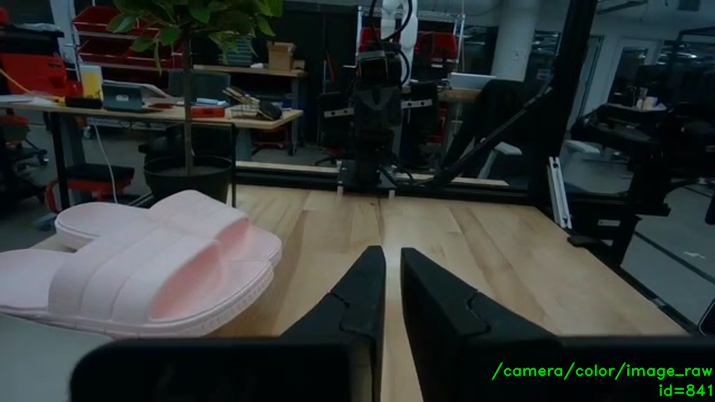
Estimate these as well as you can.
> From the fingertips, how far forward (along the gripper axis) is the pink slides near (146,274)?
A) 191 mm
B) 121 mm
B) 121 mm
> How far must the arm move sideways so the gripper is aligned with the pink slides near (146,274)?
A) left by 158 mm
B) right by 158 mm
A) left by 158 mm
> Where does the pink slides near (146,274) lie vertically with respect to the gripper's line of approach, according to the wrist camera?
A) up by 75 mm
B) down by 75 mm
B) down by 75 mm
